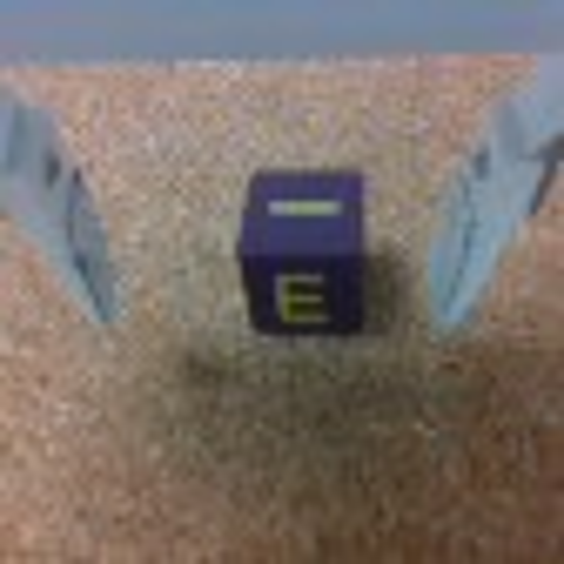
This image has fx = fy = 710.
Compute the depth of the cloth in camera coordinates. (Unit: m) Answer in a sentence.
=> I can't find the cloth in this picture.
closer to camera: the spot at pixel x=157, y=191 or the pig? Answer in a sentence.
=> I don't see any pig in this image.
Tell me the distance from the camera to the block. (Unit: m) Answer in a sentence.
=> It's 0.194m away.
